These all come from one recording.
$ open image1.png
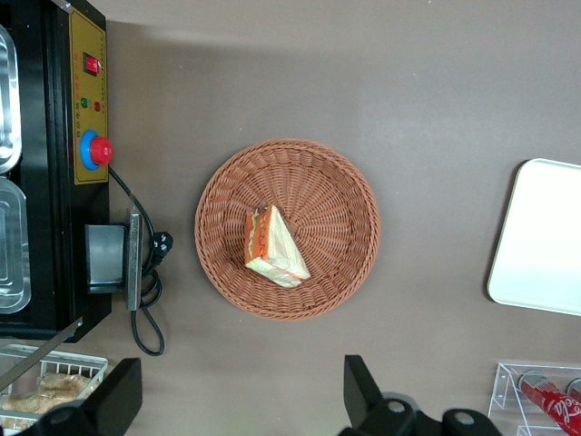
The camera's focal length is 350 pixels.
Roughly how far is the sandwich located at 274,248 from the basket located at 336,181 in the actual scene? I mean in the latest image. 0.164 m
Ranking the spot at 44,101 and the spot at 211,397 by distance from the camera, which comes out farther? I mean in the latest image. The spot at 211,397
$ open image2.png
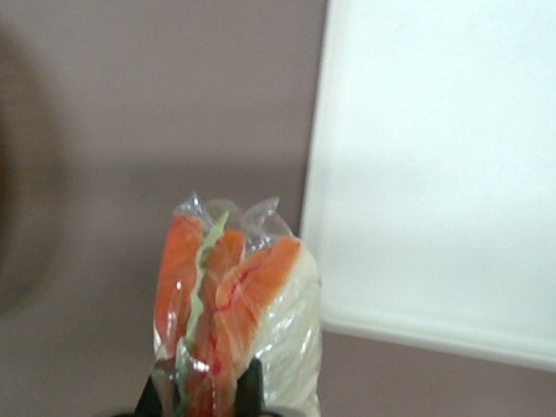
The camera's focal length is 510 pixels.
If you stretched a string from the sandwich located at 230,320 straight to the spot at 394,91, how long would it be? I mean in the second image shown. 0.243 m
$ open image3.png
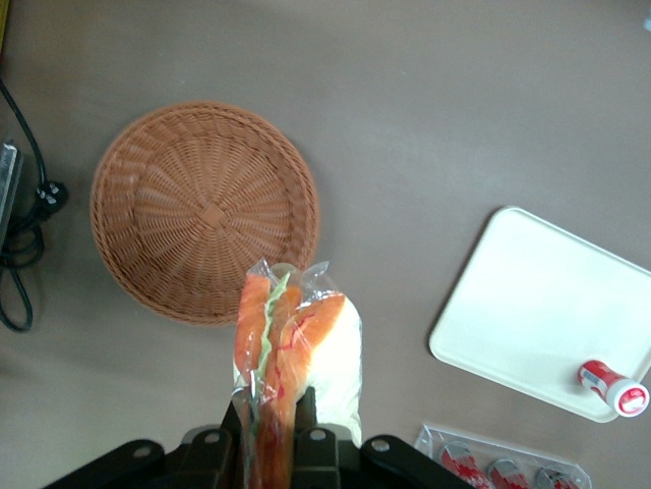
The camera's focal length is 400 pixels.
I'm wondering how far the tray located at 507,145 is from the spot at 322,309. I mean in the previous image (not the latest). 0.175 m
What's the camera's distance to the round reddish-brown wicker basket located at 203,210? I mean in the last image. 0.541 m
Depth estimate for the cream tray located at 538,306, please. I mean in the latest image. 0.628 m
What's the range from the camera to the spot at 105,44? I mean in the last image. 0.505 m
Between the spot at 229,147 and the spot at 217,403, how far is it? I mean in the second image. 0.260 m
